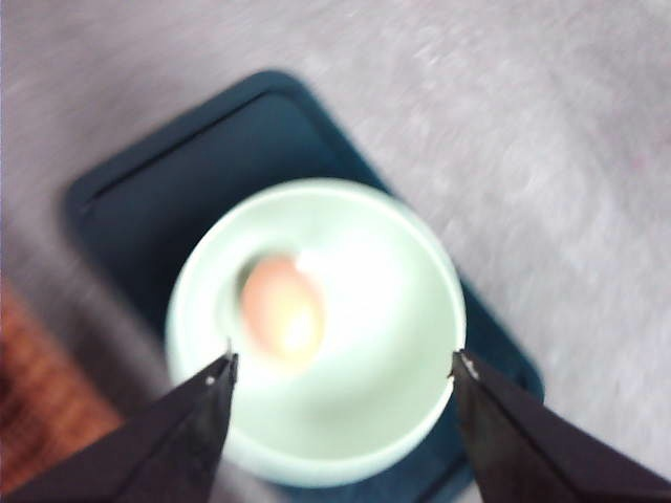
How wide must the gripper open to fit around the egg? Tell me briefly. Answer: About 57 mm, judging by the image.
How far from the camera would you say the egg is? Answer in a sentence. Answer: It's about 267 mm away.
